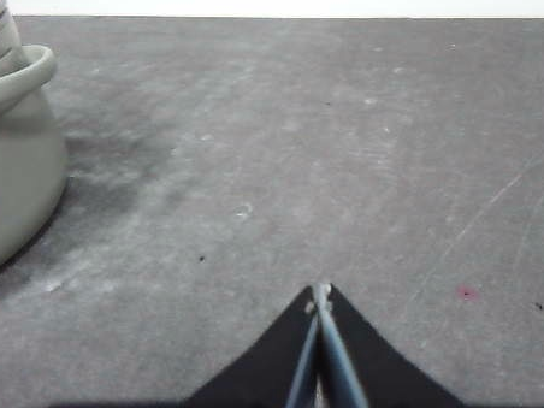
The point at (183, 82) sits 0.592 m from the camera.
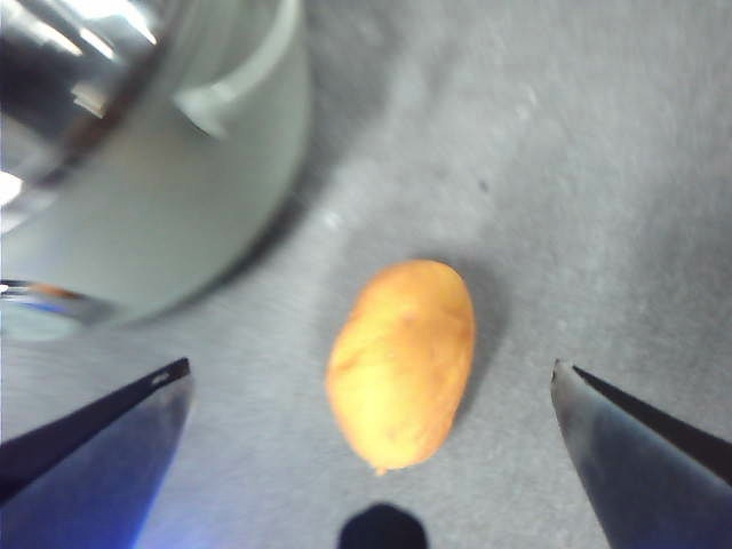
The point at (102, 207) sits 0.196 m from the camera.
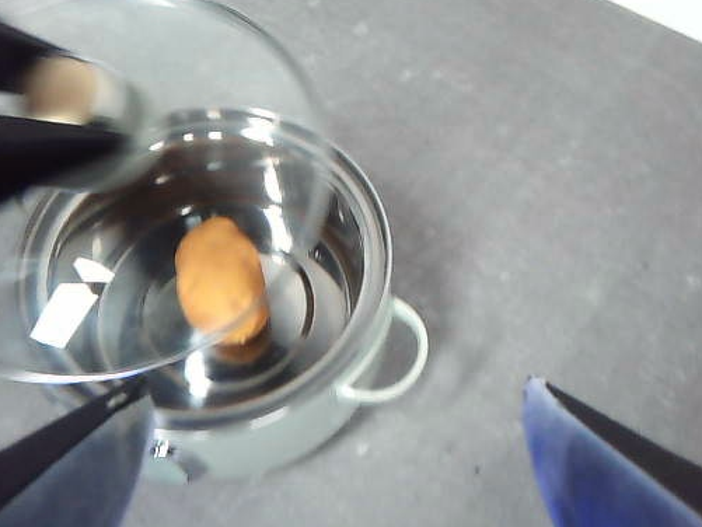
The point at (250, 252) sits 0.441 m from the camera.
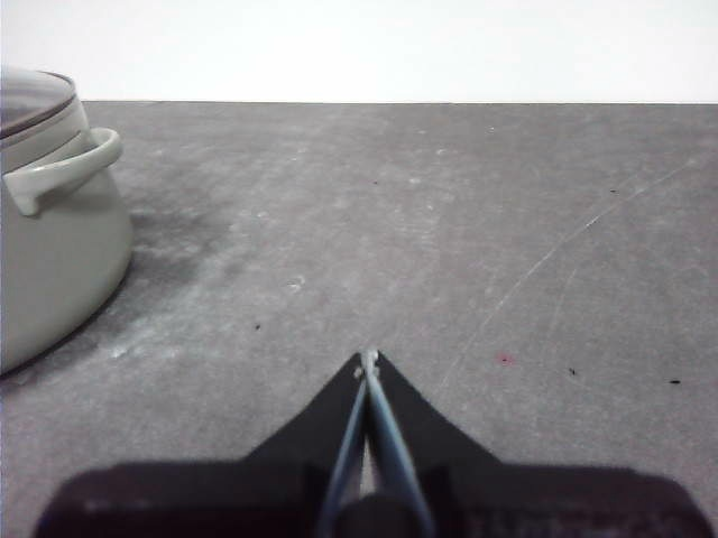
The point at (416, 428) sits 0.089 m from the camera.
